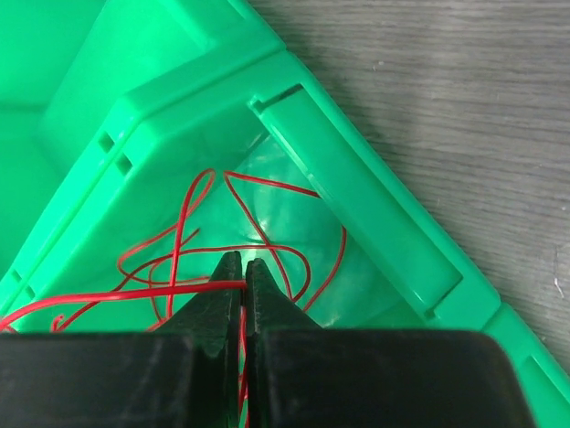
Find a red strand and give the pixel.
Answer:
[107, 295]

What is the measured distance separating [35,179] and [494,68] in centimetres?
25.1

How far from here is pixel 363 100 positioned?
175 millimetres

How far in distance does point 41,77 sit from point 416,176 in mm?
218

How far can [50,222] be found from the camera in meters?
0.152

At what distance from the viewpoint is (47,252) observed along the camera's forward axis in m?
0.158

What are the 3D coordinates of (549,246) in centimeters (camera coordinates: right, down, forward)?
(10.1, 1.3, 15.9)

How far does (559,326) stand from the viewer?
16.4 cm

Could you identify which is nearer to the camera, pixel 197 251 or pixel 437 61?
pixel 437 61

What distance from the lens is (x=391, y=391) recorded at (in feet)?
0.106

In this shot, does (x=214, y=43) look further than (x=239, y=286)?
Yes

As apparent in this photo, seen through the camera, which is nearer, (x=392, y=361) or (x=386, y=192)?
(x=392, y=361)

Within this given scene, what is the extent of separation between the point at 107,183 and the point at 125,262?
7.6 cm

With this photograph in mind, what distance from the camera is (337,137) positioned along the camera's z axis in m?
0.145

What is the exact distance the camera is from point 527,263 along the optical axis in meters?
0.163

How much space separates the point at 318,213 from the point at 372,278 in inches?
1.51

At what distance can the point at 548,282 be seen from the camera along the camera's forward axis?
0.162 metres

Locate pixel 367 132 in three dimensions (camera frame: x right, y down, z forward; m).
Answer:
(0.036, -0.036, 0.177)
